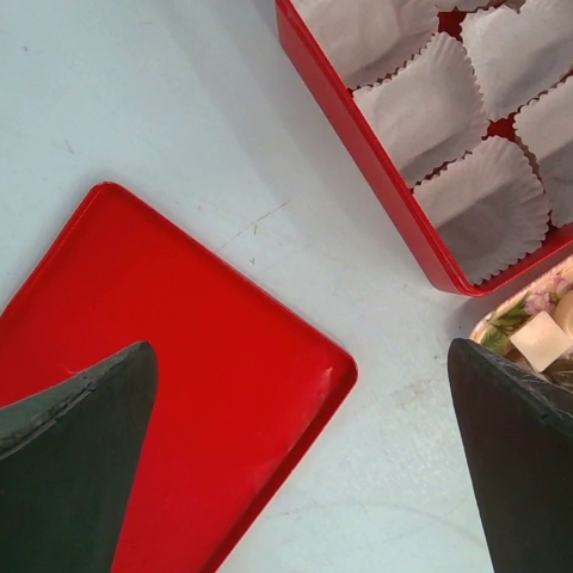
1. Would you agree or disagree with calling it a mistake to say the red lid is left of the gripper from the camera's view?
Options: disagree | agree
disagree
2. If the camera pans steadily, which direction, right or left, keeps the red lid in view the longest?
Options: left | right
left
